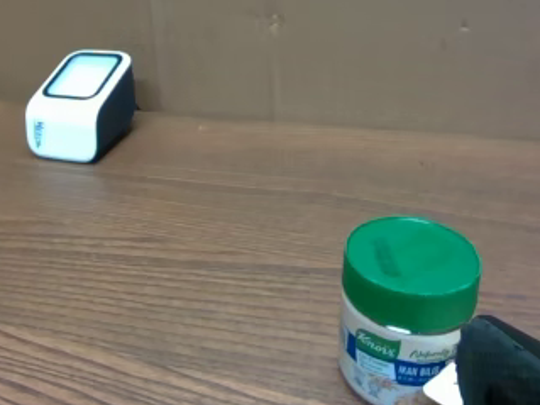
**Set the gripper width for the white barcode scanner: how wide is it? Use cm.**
12 cm

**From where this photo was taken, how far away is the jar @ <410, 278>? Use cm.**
26 cm

